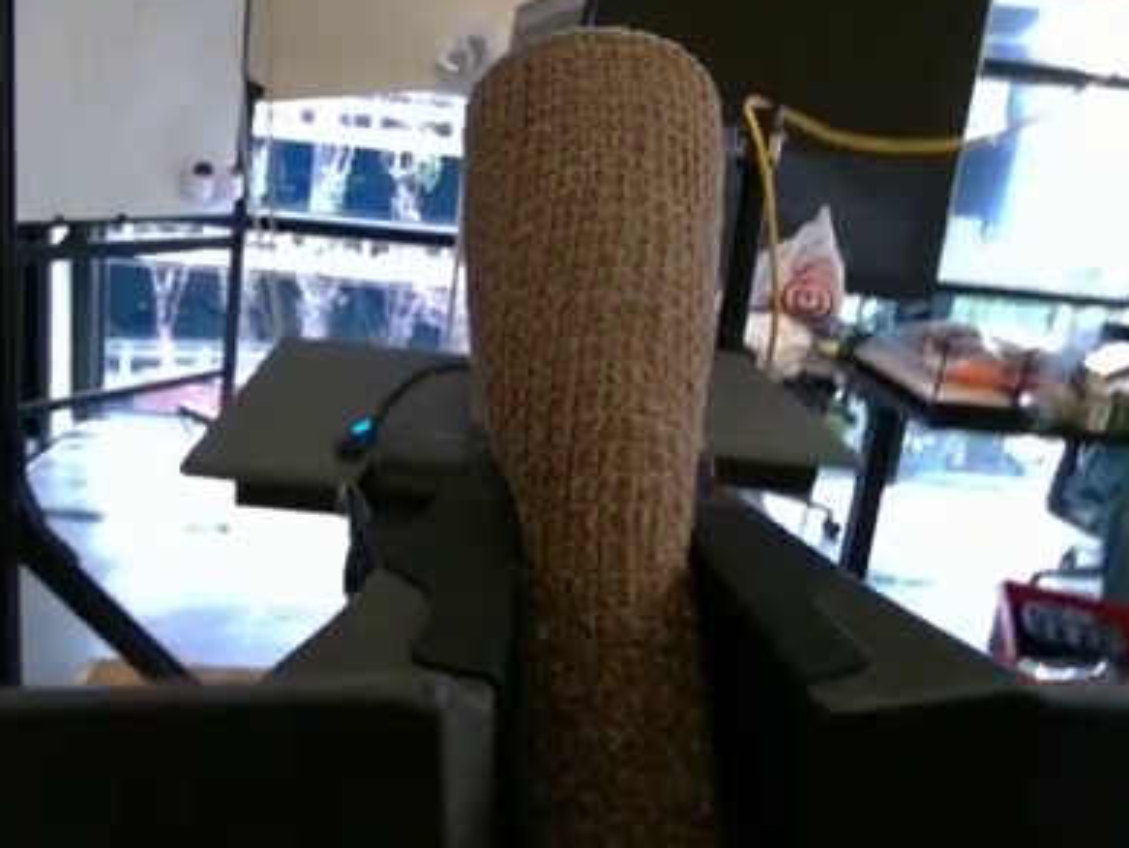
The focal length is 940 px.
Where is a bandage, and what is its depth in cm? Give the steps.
Location: (599, 355)
Edges: (490, 436), (701, 438)
Apparent size = √((701 - 490)² + (438 - 436)²) = 211 px
Physical size ≈ 2.0 cm
Depth = focal length · physical size / apparent size = 940 · 2.0 / 211 = 8.9 cm
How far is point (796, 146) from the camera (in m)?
3.419
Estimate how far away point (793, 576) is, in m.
0.073
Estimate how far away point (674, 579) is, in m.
0.080
